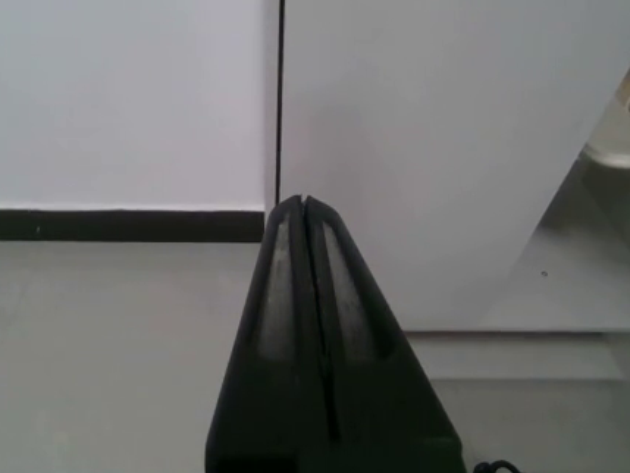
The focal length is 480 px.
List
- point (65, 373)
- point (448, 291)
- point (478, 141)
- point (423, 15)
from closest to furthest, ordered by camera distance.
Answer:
1. point (423, 15)
2. point (478, 141)
3. point (448, 291)
4. point (65, 373)

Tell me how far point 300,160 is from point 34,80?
1.326ft

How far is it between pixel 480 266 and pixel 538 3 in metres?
0.247

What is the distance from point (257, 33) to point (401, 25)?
284mm

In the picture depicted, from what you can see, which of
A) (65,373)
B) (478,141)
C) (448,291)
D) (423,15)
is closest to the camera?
(423,15)

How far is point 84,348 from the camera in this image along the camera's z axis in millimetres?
629

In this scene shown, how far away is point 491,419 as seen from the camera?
645mm

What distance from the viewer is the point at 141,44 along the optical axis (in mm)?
533

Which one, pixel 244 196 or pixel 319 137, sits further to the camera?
pixel 244 196

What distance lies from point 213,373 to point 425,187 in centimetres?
39.3

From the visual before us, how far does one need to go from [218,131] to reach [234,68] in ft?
0.301

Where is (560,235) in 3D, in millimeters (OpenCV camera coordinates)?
(318, -1, 660)

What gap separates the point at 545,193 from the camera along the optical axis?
0.411 m

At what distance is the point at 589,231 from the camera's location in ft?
2.188

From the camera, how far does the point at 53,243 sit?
2.361 ft

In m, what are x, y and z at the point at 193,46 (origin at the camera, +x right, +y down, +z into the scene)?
(-0.143, -0.221, 0.541)

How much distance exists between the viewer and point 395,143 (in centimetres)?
36.0

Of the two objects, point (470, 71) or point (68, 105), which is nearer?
point (470, 71)

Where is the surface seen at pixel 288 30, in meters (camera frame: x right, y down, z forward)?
(-0.017, -0.126, 0.289)

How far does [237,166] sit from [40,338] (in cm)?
36.7

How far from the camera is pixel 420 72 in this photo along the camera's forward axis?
32.1 centimetres

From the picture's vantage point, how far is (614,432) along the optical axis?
651mm

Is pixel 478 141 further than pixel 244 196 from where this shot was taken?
No
